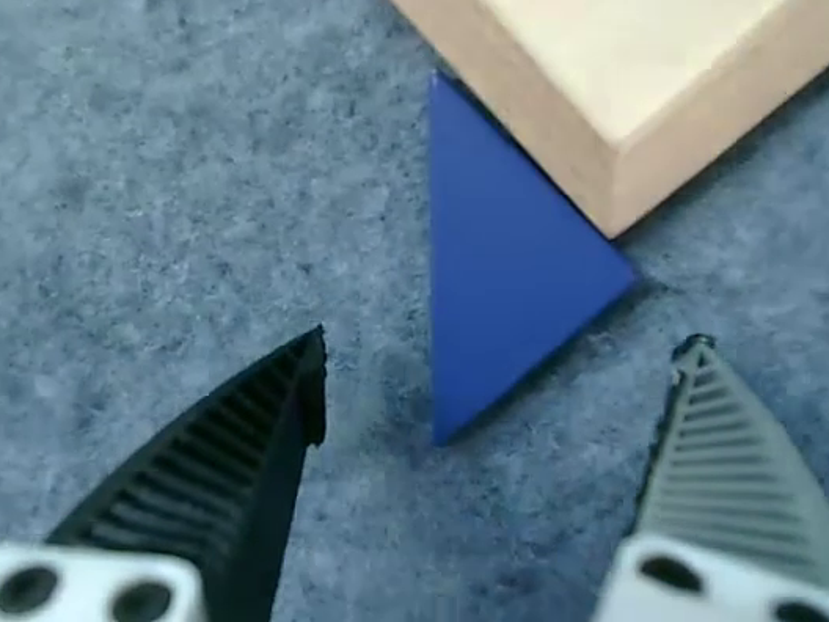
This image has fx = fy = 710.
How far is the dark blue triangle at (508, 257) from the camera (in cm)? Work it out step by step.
Real span ≈ 3.1 cm
Opposite edges: (431, 258), (626, 256)
Span in pixels = √((626 − 431)² + (258 − 256)²) = 195 px
Depth = focal length × real span ÷ span in pixels = 710 × 3.1 ÷ 195 = 11.3 cm
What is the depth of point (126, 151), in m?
0.133
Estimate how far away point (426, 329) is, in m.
0.131
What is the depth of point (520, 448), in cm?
13.3
